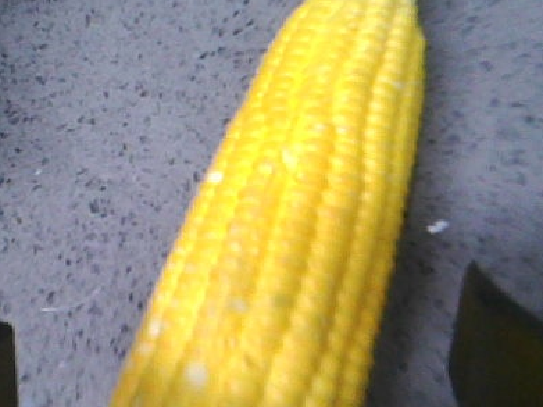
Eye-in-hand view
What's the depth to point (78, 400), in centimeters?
I'd say 18.5 cm.
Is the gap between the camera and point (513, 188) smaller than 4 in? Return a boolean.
False
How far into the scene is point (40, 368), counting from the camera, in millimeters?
About 189 mm from the camera.
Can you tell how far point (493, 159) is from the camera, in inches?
Roughly 7.4 in from the viewpoint.
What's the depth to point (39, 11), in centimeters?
About 23.2 cm from the camera.
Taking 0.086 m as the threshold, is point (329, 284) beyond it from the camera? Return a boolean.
True
